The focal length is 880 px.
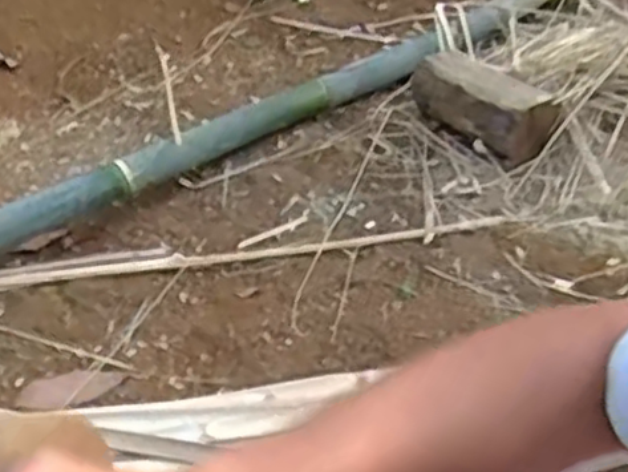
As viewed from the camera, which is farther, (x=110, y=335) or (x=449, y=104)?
(x=449, y=104)

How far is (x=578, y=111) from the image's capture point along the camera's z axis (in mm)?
1594

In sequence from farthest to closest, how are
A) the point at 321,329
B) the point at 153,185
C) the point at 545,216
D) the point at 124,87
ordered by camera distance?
1. the point at 124,87
2. the point at 153,185
3. the point at 545,216
4. the point at 321,329

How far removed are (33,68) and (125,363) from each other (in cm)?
105.1

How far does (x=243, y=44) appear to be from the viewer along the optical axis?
2.182 meters

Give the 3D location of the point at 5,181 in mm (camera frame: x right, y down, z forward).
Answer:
(-603, -107, 1720)

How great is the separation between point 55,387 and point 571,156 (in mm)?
978

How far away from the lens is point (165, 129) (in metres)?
1.807

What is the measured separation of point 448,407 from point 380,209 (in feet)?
3.675

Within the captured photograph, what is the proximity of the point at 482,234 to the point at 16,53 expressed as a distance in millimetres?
1286

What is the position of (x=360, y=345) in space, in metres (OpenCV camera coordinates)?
(0.067, 0.156, 1.254)

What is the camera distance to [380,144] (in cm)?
172.3

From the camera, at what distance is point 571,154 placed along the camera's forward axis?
159.9 cm

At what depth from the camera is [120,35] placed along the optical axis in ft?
7.215

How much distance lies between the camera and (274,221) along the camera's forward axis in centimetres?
152.1

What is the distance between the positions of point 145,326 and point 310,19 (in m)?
1.175

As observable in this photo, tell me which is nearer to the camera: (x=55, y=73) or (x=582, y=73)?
(x=582, y=73)

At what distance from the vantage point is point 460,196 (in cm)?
153.1

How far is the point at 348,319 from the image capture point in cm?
129.7

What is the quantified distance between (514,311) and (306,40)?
1.086 metres

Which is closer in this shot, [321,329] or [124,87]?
[321,329]

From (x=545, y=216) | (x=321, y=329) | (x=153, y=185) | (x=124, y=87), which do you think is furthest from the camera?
(x=124, y=87)

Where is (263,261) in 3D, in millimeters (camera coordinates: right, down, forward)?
(-83, 41, 1439)
